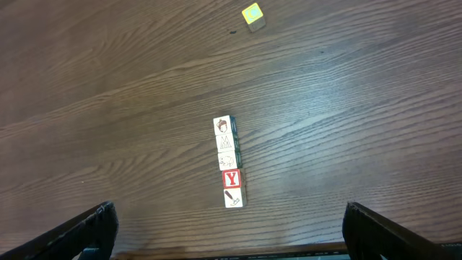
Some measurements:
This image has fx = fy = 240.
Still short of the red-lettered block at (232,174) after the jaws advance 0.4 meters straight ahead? no
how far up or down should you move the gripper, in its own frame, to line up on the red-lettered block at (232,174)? 0.157 meters down
